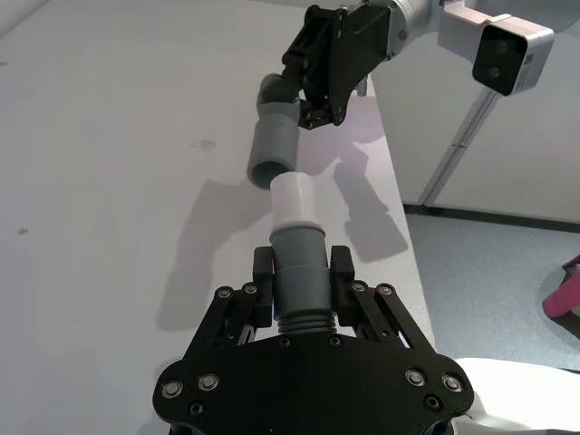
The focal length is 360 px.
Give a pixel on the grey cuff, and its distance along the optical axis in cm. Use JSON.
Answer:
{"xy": [299, 258], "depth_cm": 16.6}

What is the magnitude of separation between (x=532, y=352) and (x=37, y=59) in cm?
131.8

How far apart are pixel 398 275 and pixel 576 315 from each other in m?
1.155

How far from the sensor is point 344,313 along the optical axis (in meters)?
0.154

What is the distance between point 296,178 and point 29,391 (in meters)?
0.191

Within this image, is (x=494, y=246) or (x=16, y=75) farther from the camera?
(x=494, y=246)

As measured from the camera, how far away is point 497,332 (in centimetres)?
106.1

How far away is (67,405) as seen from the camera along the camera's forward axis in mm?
199

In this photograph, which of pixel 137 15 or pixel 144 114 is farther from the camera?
pixel 137 15

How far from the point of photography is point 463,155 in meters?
1.127

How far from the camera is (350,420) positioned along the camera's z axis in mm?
96

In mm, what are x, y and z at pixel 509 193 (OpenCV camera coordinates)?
(777, -89, 1246)

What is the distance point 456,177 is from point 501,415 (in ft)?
2.553

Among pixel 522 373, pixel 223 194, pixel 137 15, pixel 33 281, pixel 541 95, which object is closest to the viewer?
pixel 33 281

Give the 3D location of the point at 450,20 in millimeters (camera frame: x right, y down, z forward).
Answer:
(128, -157, 280)

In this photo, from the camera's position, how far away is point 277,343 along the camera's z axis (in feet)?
0.403

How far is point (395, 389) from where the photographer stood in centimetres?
10.5

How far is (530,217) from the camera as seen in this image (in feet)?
4.405
